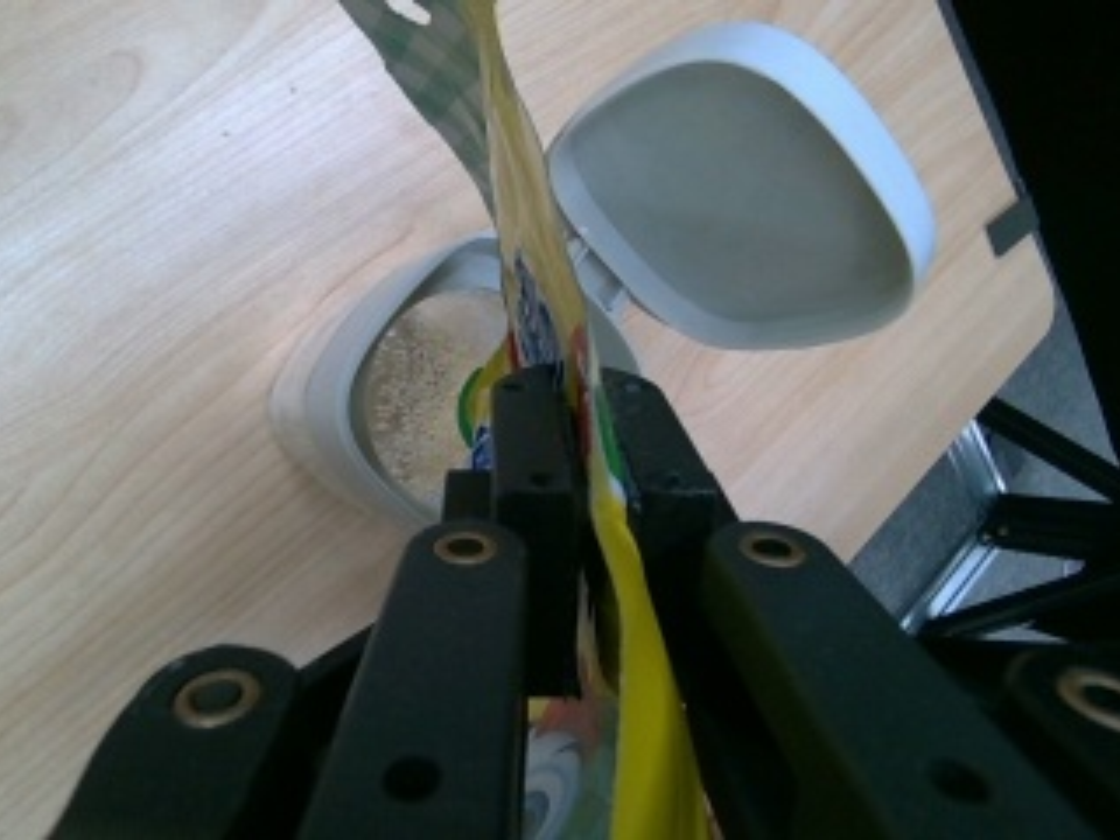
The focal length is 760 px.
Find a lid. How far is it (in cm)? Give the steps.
Pixel: (743, 197)
Opposite edges: (637, 66), (859, 332)
Size in the image = sqrt((859 - 637)^2 + (332 - 66)^2) = 346 px
Actual size ≈ 7.5 cm
Distance from the camera = focal length * actual size / size in the image = 760 * 7.5 / 346 = 16.5 cm
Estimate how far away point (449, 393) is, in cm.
28.5
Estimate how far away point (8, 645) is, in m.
0.232
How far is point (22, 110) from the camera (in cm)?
23.2
